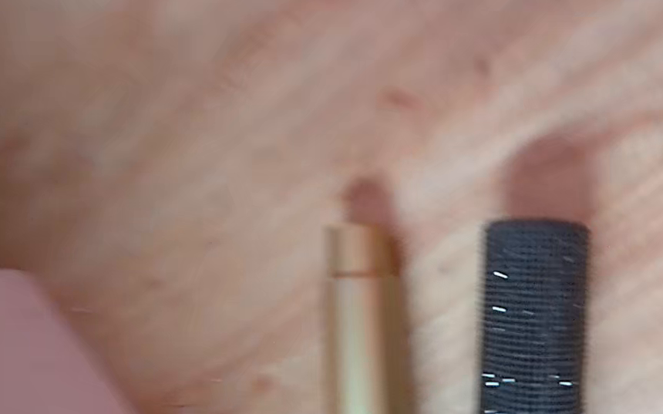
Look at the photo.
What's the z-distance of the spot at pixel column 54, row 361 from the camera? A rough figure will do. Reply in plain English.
The spot at pixel column 54, row 361 appears at a camera distance of 30 centimetres.
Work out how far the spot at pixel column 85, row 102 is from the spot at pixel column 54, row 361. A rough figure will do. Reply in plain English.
Straight-line distance, the spot at pixel column 85, row 102 to the spot at pixel column 54, row 361: 13 centimetres.
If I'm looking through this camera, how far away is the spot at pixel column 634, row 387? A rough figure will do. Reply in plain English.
The spot at pixel column 634, row 387 is at a depth of 17 centimetres.
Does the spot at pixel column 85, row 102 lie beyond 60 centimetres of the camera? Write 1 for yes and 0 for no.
0
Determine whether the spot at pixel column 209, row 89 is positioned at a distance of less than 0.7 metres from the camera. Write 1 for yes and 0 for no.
1
